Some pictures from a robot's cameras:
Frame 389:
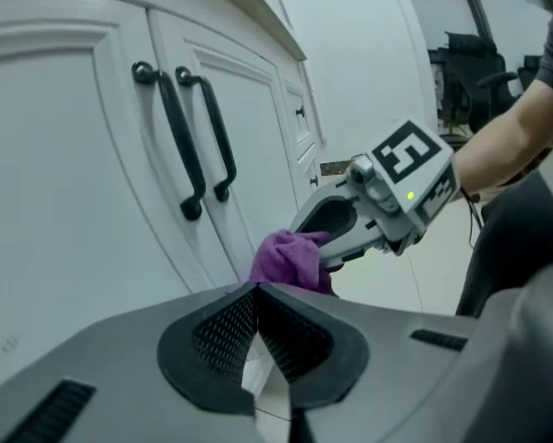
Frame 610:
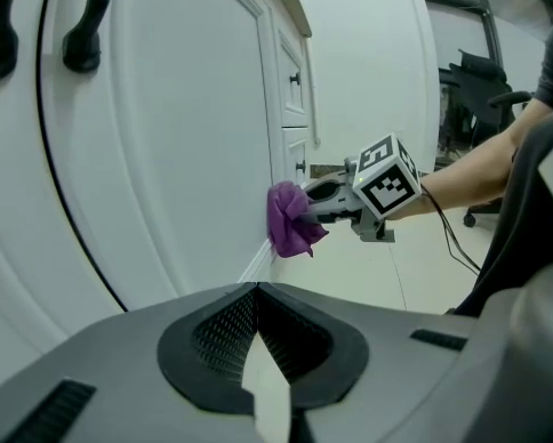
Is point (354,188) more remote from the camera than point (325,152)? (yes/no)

no

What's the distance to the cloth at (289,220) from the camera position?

0.28m

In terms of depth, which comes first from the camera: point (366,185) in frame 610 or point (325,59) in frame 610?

point (366,185) in frame 610

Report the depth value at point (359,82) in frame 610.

0.96m

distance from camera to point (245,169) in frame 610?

0.19m

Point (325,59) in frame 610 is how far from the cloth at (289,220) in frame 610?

1.39m

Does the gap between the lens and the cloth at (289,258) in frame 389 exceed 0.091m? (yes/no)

yes

